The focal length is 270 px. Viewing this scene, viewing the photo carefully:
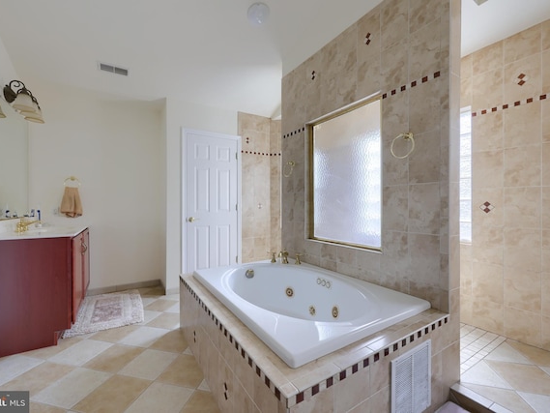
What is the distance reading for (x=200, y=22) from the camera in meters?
2.08

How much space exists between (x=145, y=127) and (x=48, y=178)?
1.18 m

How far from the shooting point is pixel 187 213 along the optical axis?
3153mm

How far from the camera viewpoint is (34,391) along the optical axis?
58.6 inches

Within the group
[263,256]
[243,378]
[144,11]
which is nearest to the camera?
[243,378]

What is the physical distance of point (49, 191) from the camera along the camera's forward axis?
2827 mm

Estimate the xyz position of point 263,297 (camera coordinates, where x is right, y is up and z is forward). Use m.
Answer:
(-0.10, -0.73, 2.13)

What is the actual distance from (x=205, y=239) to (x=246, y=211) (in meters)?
0.68

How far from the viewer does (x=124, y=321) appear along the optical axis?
235cm

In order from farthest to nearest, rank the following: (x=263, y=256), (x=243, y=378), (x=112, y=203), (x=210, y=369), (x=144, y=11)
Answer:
(x=263, y=256), (x=112, y=203), (x=144, y=11), (x=210, y=369), (x=243, y=378)

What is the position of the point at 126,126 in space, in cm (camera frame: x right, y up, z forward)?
(-183, 99, 323)

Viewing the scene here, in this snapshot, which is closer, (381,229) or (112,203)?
(381,229)

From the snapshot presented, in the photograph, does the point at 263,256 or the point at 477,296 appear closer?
the point at 477,296

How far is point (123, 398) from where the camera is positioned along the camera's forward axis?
1.44 meters

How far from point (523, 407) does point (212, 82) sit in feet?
11.0

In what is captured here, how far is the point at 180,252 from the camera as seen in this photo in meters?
3.11

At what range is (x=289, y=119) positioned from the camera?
2506 mm

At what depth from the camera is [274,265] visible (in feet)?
7.22

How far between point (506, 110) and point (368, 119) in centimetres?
108

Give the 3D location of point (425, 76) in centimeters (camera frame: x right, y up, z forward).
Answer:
(82, 71, 146)

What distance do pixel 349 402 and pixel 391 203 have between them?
3.61 ft

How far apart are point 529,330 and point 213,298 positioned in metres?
2.20

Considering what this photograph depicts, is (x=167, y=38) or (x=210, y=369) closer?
(x=210, y=369)
